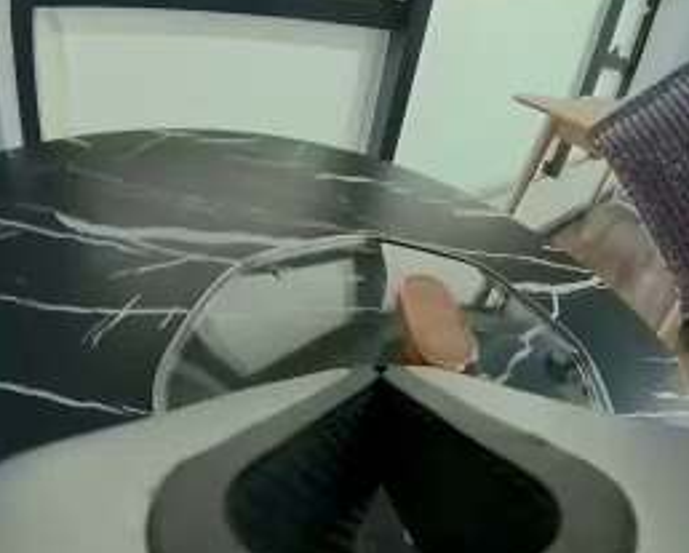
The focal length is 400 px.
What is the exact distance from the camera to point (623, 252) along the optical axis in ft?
6.77

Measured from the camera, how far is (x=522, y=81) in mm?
1602

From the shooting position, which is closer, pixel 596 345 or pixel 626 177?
pixel 626 177

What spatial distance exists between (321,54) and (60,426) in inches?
38.96

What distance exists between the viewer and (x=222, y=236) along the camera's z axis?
362mm

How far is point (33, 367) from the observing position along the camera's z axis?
227 millimetres

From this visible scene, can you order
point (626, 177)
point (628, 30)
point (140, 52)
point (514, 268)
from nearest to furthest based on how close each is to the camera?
point (626, 177) → point (514, 268) → point (140, 52) → point (628, 30)

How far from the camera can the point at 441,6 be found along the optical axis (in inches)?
41.52

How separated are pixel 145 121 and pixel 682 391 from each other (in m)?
0.99

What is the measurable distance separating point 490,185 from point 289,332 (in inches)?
77.03

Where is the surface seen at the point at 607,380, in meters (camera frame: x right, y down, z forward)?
(0.211, 0.095, 0.298)

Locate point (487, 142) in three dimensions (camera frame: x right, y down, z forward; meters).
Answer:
(0.671, -0.608, 1.729)

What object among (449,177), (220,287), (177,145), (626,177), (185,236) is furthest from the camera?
(449,177)

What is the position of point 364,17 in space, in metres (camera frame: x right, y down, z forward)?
(0.044, -0.659, 0.886)

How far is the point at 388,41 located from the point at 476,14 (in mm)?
461

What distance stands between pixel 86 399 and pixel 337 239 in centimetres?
24.7

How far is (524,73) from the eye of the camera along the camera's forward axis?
1.58m

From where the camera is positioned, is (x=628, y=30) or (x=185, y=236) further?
(x=628, y=30)

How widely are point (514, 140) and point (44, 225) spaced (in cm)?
204.9

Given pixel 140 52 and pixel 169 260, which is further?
pixel 140 52

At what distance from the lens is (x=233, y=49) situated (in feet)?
2.63

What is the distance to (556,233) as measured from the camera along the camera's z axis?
6.887 feet

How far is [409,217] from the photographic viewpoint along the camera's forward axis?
445 millimetres
